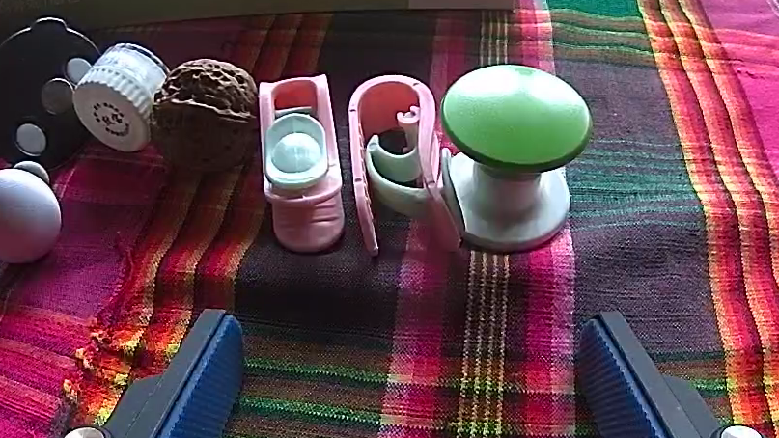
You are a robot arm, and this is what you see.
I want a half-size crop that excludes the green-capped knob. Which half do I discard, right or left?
Right
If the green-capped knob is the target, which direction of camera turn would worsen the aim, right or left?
Left
